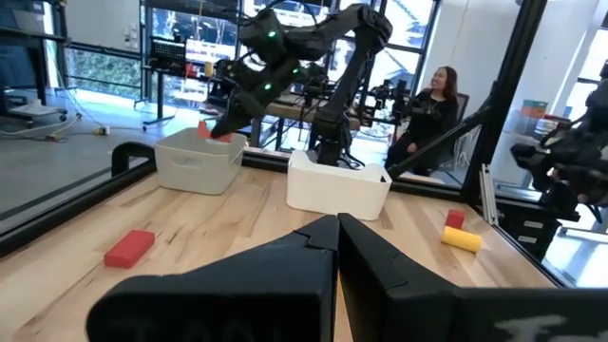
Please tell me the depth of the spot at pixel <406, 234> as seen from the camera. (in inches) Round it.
~22in

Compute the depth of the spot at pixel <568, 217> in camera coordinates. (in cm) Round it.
~78cm

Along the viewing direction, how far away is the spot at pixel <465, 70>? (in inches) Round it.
~165in

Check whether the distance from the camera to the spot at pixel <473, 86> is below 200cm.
No

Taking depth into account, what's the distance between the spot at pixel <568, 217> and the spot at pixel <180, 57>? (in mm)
~4412mm

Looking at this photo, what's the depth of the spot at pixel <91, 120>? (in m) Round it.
~3.90m

